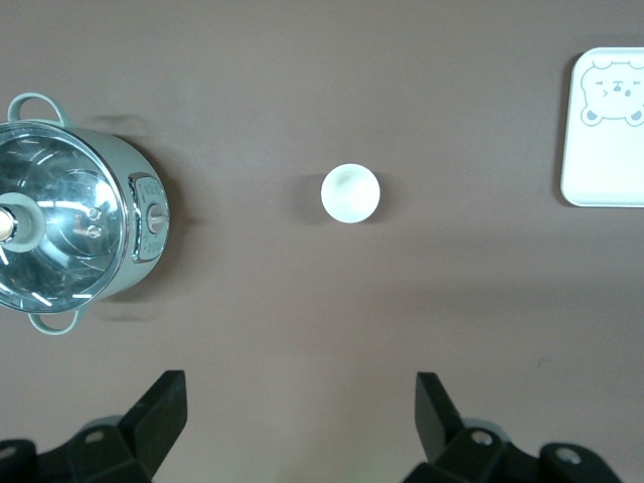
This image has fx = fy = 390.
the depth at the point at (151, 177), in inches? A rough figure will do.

21 in

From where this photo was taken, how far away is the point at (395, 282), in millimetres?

609 mm

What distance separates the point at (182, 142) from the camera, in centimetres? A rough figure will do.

59 cm

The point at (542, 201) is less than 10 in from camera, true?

No

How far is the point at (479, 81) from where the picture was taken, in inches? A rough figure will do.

22 in

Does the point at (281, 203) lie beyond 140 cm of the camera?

No

